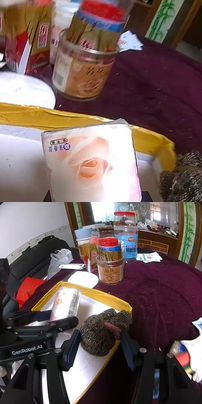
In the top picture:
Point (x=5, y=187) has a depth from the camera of 0.139 meters.
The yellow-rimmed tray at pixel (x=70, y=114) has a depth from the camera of 0.182 meters.
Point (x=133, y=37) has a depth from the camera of 0.514 meters.
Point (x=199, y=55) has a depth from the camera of 3.955 meters.
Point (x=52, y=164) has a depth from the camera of 0.093 meters.
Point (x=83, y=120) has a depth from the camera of 0.185 meters.
